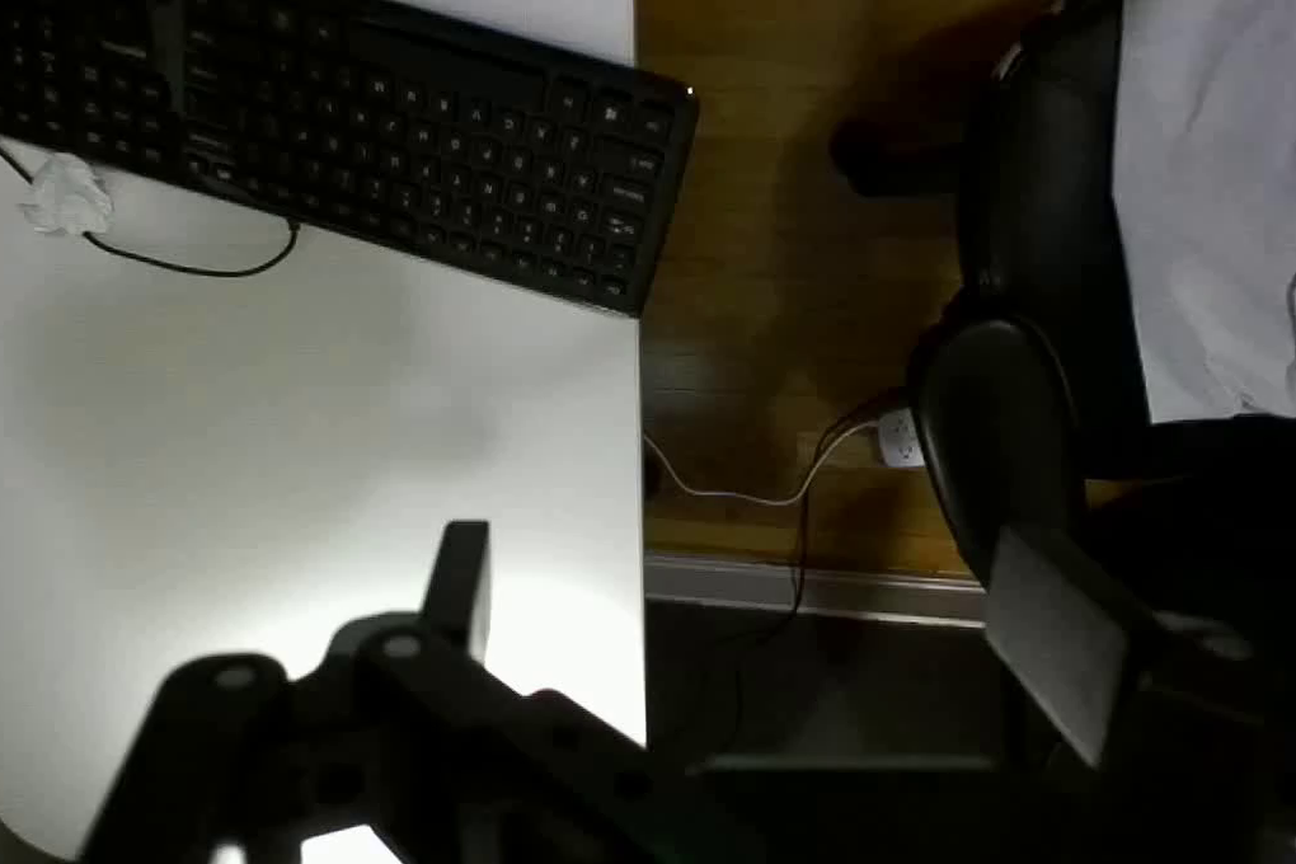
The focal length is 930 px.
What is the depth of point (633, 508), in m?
0.679
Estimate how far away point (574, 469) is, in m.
0.668
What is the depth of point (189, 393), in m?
0.702
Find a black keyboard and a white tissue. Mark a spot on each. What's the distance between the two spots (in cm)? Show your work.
Black keyboard: at (364, 116), depth ≈ 53.1 cm
White tissue: at (70, 205), depth ≈ 58.4 cm
Gap across the image ≈ 19.8 cm
Depth gap = 58.4 − 53.1 = 5.3 cm
Straight-line distance = √(gap across the image² + depth gap²) = √(19.8² + 5.3²) = 20.5 cm
